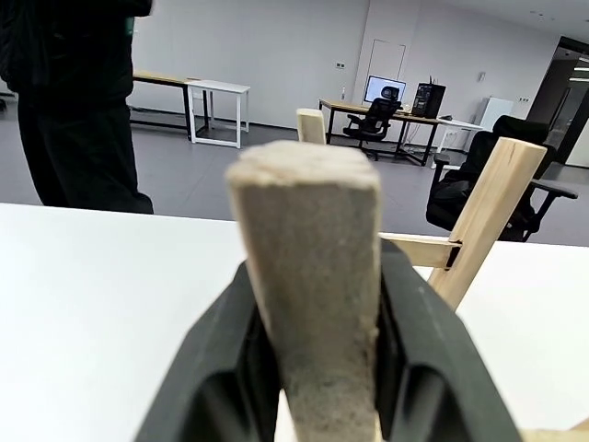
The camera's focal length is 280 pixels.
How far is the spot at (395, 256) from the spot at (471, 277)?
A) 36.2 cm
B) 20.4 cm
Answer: B
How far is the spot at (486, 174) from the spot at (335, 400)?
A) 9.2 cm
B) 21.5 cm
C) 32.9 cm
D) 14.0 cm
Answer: B
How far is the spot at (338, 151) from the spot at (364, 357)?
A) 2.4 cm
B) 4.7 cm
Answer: B
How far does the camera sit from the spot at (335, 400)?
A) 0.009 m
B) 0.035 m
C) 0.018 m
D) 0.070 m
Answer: D
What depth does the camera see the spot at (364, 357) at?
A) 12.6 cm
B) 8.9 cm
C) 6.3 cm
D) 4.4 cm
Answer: C
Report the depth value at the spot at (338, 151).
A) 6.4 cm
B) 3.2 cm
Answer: A
